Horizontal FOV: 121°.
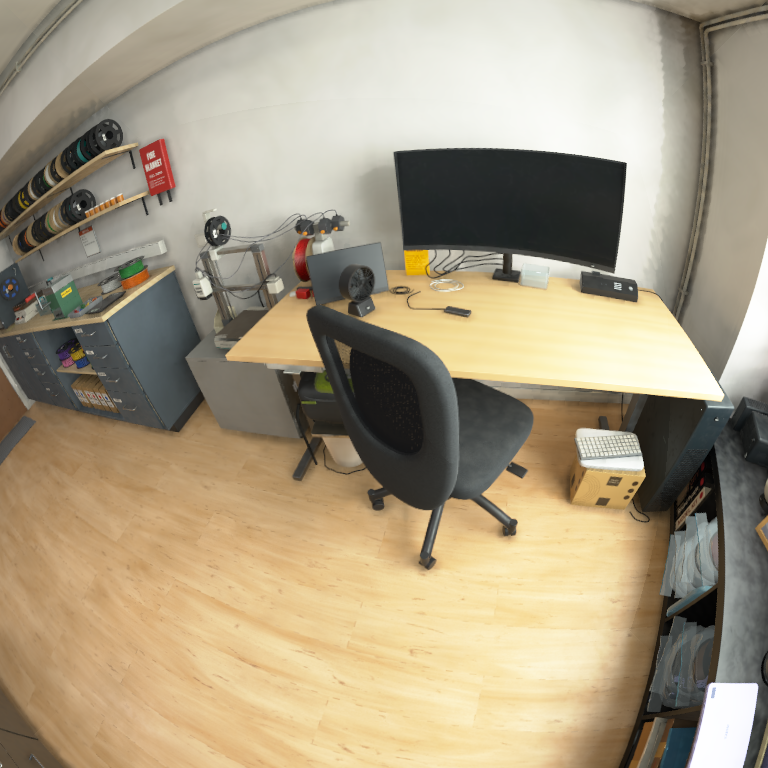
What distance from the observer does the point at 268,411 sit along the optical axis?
5.740ft

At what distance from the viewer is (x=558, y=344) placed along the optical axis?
0.995 m

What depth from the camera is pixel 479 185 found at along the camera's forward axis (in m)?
1.071

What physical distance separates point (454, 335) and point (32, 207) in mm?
2828

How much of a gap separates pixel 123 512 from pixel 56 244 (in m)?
2.177

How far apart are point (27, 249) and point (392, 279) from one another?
9.563 feet

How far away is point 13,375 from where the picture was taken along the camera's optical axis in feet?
7.532

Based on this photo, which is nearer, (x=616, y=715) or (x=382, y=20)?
(x=616, y=715)

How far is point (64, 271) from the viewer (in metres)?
2.057

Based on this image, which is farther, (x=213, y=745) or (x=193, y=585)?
(x=193, y=585)

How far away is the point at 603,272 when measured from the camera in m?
1.368

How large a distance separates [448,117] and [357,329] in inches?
42.71

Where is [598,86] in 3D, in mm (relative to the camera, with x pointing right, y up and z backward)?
(815, 1131, -884)

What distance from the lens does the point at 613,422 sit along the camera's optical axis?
1.661 meters

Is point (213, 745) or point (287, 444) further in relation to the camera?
point (287, 444)

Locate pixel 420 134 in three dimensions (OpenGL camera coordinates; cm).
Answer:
(14.4, 98.4, -120.2)

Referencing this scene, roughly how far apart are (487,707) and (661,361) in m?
1.203

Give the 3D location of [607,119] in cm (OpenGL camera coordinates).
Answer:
(86.5, 102.4, -95.9)

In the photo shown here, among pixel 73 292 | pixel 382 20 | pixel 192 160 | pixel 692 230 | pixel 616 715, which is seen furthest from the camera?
pixel 73 292

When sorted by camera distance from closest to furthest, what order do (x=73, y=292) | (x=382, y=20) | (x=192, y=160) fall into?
(x=382, y=20) < (x=192, y=160) < (x=73, y=292)

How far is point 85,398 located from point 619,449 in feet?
10.791

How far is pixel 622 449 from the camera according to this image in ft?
3.917

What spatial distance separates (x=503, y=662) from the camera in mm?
911
